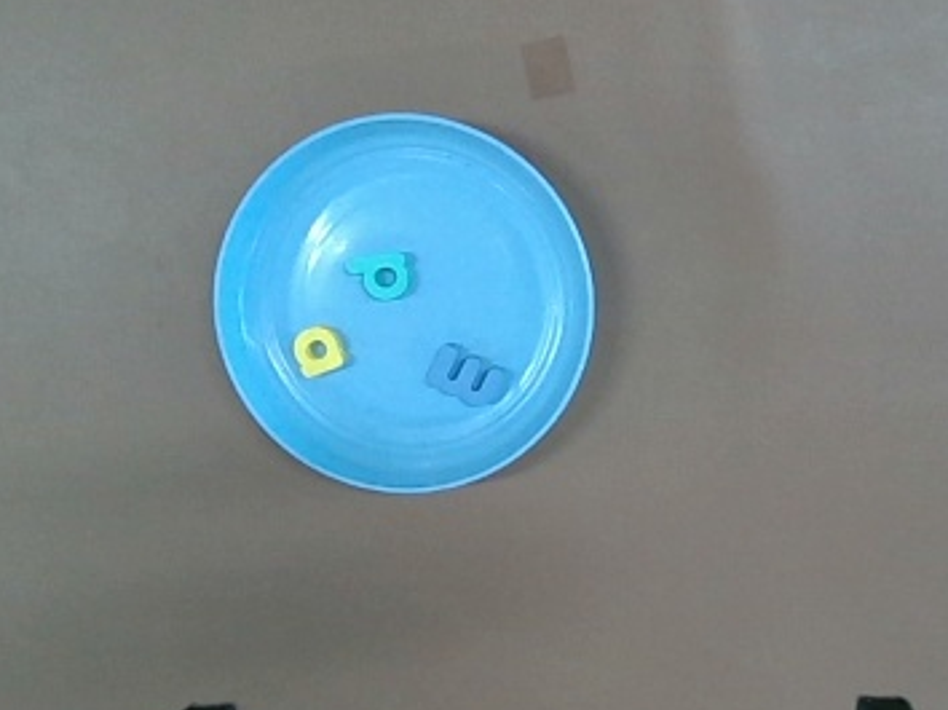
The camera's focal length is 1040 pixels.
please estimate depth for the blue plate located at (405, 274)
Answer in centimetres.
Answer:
55.4 cm
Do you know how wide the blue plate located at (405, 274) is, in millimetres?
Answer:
197 mm
